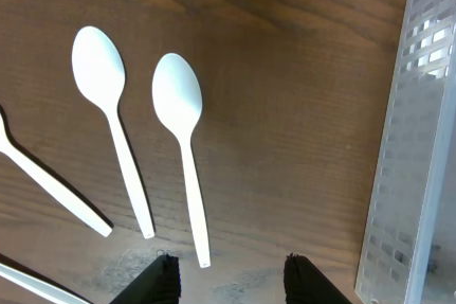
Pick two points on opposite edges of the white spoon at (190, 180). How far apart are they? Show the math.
Physical size: about 17.1 cm
Endpoints: (170, 54), (205, 266)
Size in pixels = sqrt((205 - 170)^2 + (266 - 54)^2) = 215 px
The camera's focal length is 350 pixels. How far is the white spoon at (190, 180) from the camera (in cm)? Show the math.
Distance = focal length * physical size / size in pixels = 350 * 17.1 / 215 = 27.8 cm
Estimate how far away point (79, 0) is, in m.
0.265
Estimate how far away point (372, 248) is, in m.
0.267
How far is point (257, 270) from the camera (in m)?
0.279
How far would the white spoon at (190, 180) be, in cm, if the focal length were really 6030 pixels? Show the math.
Distance = focal length * physical size / size in pixels = 6030 * 17.1 / 215 = 479.6 cm
